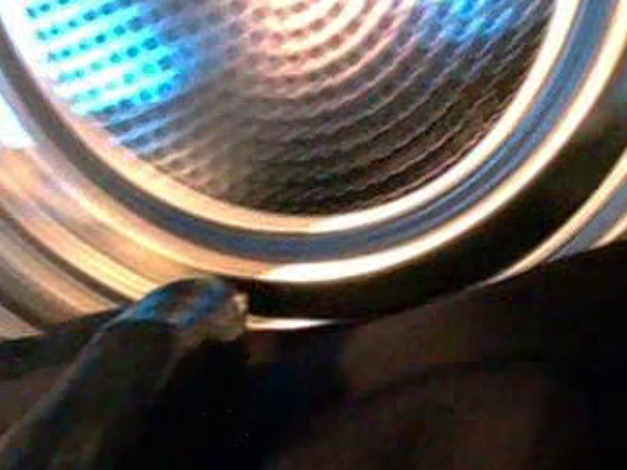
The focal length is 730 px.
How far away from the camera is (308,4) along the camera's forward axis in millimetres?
409

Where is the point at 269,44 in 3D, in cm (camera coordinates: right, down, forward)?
(-2.4, -10.6, 42.1)

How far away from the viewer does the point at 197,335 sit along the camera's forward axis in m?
0.09

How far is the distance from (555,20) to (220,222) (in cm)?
22.3

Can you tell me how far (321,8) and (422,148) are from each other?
0.09 meters

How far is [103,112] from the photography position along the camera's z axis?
1.480 feet

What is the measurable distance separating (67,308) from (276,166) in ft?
0.49

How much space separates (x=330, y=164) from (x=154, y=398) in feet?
1.20

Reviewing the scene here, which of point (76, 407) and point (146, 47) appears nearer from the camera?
point (76, 407)

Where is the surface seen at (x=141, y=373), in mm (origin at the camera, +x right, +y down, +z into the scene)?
(-17, 14, 75)

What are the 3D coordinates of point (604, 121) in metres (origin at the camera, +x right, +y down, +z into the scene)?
(0.151, -0.058, 0.372)

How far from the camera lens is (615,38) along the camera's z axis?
36.2cm

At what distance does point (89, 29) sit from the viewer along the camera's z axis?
43.7 cm

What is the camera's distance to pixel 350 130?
42.5cm

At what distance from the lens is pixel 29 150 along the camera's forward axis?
1.489ft

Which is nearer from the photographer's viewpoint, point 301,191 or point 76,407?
point 76,407

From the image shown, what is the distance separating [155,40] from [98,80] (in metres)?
0.04

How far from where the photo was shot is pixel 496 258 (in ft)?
1.33

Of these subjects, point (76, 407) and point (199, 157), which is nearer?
point (76, 407)

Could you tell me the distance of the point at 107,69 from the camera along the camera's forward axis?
444mm

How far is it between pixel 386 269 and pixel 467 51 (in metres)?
0.13
